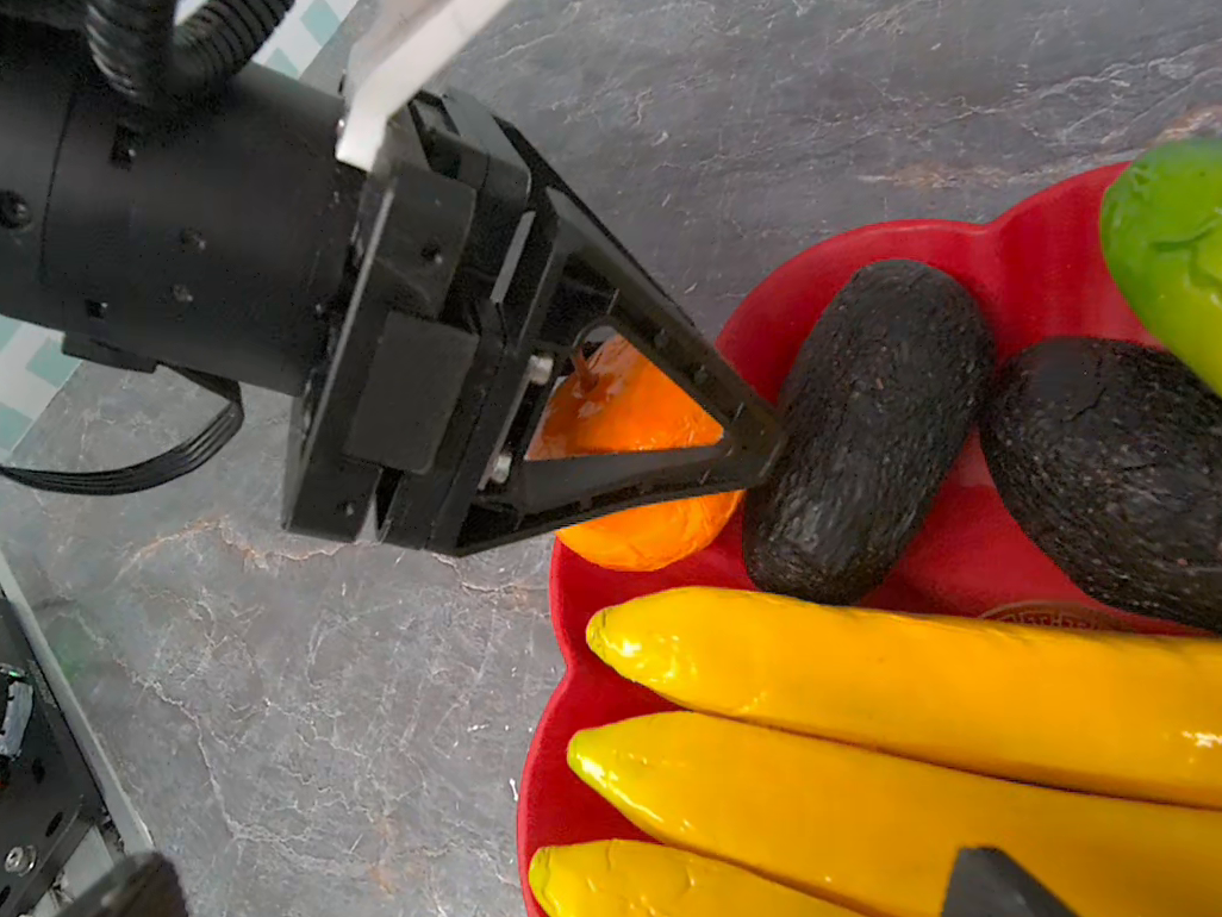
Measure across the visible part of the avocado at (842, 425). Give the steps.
Real size ~ 4.6 cm
Endpoints: (780, 397), (947, 474)
Size in pixels = sqrt((947 - 780)**2 + (474 - 397)**2) = 184 px
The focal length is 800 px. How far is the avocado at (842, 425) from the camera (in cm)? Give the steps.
Depth = focal length * real size / size in pixels = 800 * 4.6 / 184 = 20.0 cm
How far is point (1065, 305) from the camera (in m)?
0.223
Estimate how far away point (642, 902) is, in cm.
17.4
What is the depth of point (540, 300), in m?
0.139
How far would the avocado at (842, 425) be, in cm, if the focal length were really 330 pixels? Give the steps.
Depth = focal length * real size / size in pixels = 330 * 4.6 / 184 = 8.2 cm
